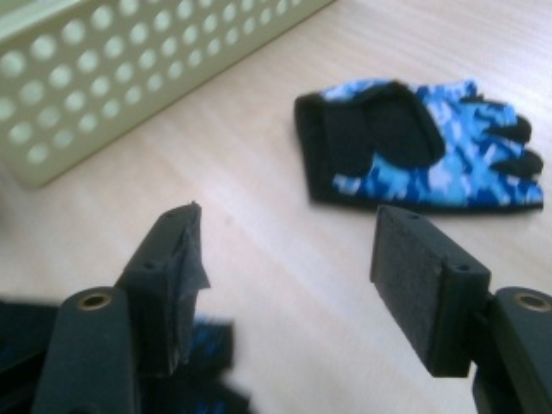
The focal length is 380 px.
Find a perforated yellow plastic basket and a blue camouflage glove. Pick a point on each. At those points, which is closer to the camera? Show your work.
Perforated yellow plastic basket: at (50, 73), depth ≈ 17.1 cm
Blue camouflage glove: at (413, 147), depth ≈ 19.2 cm
Comparison: 17.1 < 19.2
Answer: perforated yellow plastic basket
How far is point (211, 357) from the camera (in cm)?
14.8
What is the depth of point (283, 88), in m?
0.241
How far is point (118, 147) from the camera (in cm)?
22.3
